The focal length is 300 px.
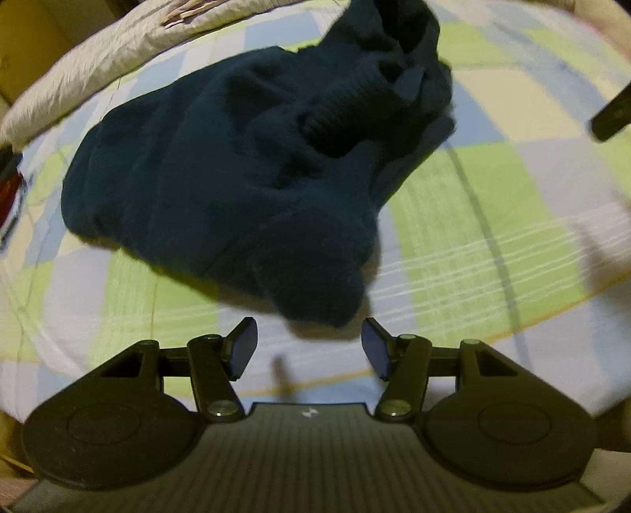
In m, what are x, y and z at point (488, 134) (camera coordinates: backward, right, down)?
(-0.217, 0.159, -0.112)

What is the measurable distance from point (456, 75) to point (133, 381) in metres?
0.380

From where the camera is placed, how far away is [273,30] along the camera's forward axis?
460 mm

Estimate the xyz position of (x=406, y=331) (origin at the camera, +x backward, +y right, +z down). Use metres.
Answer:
(-0.166, 0.055, 0.043)

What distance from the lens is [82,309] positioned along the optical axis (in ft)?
0.771

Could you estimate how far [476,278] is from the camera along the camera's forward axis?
0.559 ft

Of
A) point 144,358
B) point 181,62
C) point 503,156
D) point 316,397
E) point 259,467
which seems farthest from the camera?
point 181,62

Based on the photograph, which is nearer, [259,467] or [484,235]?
[259,467]

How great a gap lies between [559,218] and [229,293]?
0.862ft

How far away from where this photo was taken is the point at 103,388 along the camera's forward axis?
0.058m

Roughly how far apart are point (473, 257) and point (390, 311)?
0.224 feet

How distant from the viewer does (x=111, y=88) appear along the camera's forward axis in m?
0.529

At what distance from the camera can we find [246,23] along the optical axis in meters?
0.513

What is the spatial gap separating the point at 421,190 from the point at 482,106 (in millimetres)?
142

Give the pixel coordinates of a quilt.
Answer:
(79, 75)

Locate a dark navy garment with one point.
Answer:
(245, 166)

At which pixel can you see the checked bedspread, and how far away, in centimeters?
(473,220), 18.7 centimeters

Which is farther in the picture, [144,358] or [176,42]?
[176,42]

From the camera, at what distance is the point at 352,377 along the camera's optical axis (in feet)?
0.529

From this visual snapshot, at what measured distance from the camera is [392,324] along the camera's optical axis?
0.554 feet
